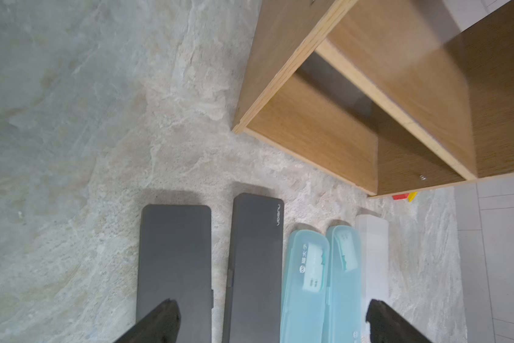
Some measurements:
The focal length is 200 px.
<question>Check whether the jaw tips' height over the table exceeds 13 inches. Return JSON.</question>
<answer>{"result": false}</answer>
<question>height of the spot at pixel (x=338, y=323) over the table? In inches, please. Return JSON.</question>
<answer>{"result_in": 0.6}</answer>
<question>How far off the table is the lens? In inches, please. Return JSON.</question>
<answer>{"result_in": 10.3}</answer>
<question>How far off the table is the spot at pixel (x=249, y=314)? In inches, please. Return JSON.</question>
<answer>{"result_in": 0.9}</answer>
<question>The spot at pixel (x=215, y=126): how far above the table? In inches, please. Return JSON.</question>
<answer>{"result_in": 0.0}</answer>
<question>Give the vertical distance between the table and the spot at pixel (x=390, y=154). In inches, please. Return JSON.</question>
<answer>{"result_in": 2.1}</answer>
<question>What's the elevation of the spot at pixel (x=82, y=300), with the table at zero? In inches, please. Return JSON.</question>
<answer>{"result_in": 0.0}</answer>
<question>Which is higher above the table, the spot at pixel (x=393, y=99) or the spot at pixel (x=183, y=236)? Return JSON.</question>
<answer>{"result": "spot at pixel (x=393, y=99)"}</answer>
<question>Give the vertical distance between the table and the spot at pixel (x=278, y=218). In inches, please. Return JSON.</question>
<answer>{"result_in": 1.0}</answer>
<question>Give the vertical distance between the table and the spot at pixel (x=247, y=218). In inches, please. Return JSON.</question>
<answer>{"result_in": 0.9}</answer>
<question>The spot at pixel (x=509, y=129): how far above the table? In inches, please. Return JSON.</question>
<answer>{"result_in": 8.2}</answer>
